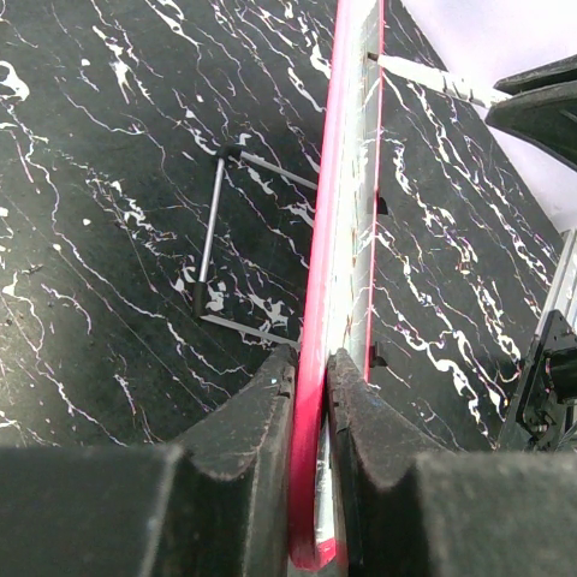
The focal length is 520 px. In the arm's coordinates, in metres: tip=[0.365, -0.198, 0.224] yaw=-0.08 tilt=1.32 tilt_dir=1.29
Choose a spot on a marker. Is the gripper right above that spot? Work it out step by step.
Marker: pixel (434, 78)
Where the gripper would land: (91, 426)
Error right in the picture ≈ 0.086 m
Error up in the picture ≈ 0.162 m
Picture right, in the arm's axes = (cos(yaw), sin(yaw)) = (cos(-0.08), sin(-0.08)) = (0.997, -0.080)
Picture up, in the arm's axes = (-sin(yaw), cos(yaw)) = (0.080, 0.997)
Move = error right × picture right + error up × picture up = 0.086 × (0.997, -0.080) + 0.162 × (0.080, 0.997) = (0.099, 0.155) m
Target = tip + move = (0.365, -0.198) + (0.099, 0.155) = (0.464, -0.043) m
Distance to move = √(0.099² + 0.155²) = 0.184 m
Lined up (within 0.02 m)? 0.184 ≥ 0.02, so no
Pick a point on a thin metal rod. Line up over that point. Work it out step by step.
Thin metal rod: pixel (257, 161)
Where the gripper would land: (91, 426)
Error right in the picture ≈ 0.101 m
Error up in the picture ≈ 0.229 m
Picture right, in the arm's axes = (cos(yaw), sin(yaw)) = (cos(-0.08), sin(-0.08)) = (0.997, -0.080)
Picture up, in the arm's axes = (-sin(yaw), cos(yaw)) = (0.080, 0.997)
Move = error right × picture right + error up × picture up = 0.101 × (0.997, -0.080) + 0.229 × (0.080, 0.997) = (0.119, 0.220) m
Target = tip + move = (0.365, -0.198) + (0.119, 0.220) = (0.484, 0.022) m
Distance to move = √(0.119² + 0.220²) = 0.250 m
Lined up to begin with (within 0.02 m)? 0.250 ≥ 0.02, so no
